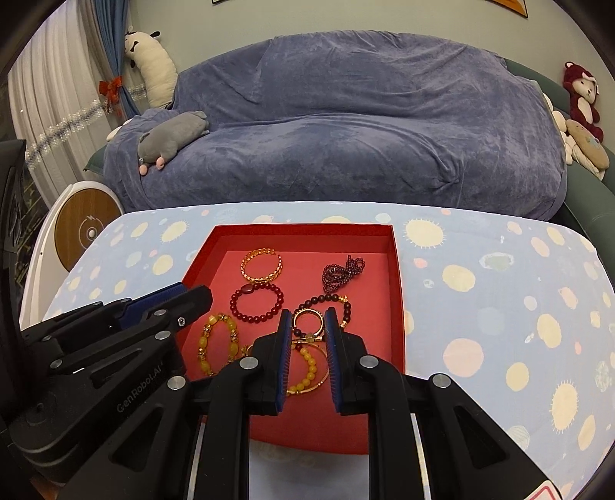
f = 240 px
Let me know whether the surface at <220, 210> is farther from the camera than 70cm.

no

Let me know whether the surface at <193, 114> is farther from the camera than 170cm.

no

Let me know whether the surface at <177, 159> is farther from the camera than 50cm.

yes

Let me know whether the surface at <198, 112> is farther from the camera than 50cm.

yes

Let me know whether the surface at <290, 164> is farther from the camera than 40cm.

yes

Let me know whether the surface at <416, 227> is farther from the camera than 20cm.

yes

